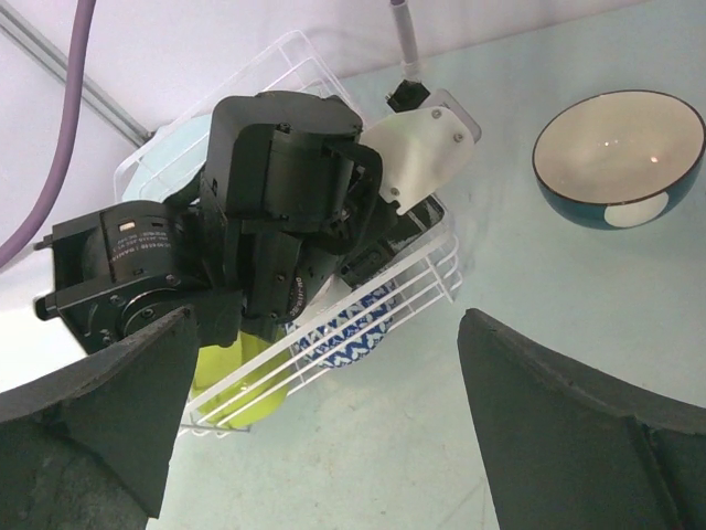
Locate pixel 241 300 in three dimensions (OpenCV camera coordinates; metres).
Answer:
(-0.058, 0.018, 0.243)

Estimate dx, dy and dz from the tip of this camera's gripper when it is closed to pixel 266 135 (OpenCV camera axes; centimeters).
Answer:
(-3.1, -7.5, 6.3)

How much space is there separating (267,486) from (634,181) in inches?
15.96

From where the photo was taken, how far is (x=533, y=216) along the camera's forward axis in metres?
0.438

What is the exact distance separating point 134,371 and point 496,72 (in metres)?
0.555

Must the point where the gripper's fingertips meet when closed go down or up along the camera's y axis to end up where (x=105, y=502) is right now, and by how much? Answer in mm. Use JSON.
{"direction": "down", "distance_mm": 28}

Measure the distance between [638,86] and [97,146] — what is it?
850mm

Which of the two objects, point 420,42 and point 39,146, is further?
point 39,146

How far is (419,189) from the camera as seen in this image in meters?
0.316

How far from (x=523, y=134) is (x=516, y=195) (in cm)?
7.7

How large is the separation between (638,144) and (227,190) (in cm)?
34.3

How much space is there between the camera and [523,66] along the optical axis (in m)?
0.535

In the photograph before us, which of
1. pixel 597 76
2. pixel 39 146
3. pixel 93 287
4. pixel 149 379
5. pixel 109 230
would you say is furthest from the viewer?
pixel 39 146

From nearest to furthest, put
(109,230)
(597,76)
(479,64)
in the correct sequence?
(109,230) → (597,76) → (479,64)

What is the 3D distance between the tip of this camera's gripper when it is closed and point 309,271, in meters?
0.127

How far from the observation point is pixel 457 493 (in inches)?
13.87

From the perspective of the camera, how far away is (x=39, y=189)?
0.770 meters

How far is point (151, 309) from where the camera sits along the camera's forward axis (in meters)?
0.214

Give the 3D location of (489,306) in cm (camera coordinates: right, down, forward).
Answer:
(11.6, 3.6, 41.5)

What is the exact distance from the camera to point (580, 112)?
0.400 m

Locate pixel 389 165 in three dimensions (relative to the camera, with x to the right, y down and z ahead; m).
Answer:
(0.023, -0.065, 0.310)

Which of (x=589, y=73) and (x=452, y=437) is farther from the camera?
(x=589, y=73)

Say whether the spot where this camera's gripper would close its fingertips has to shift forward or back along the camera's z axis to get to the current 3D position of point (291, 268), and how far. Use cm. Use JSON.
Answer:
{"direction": "forward", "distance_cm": 11.1}

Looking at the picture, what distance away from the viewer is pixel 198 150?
0.776m

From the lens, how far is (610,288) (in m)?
0.377

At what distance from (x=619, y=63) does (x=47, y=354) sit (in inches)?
21.25
